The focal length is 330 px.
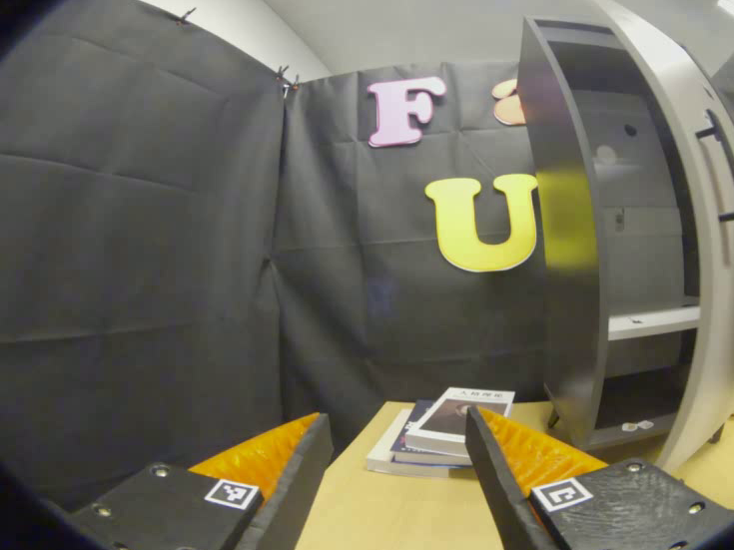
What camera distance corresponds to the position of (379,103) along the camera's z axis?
1.024 m

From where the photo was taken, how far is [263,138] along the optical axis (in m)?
1.030

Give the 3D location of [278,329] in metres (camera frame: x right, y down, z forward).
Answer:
(-0.308, 0.215, 1.057)

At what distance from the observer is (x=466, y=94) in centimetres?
94.0

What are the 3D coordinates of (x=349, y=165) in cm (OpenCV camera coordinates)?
(-6.8, -42.8, 103.9)

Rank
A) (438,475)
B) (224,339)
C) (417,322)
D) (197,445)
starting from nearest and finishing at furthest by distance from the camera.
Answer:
(438,475) < (197,445) < (224,339) < (417,322)

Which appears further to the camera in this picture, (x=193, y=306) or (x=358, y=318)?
(x=358, y=318)

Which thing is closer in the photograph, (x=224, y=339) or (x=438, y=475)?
(x=438, y=475)

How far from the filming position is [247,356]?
90.2 cm

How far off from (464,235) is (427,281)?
0.642 feet

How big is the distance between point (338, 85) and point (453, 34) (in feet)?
5.520

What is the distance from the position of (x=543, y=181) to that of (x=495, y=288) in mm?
405

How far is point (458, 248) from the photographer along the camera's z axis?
913mm

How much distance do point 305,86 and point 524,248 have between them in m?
1.121

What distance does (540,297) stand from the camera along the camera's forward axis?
32.61 inches

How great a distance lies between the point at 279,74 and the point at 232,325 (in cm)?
117.2

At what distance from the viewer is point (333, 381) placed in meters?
1.044

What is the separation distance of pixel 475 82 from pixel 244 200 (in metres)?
0.959

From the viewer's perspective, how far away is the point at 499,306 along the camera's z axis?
0.873m

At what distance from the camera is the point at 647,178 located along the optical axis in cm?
52.4

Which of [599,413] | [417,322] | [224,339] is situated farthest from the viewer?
[417,322]

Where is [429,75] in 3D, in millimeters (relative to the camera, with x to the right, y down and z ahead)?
(223, -872, 984)

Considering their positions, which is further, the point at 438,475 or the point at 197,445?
the point at 197,445
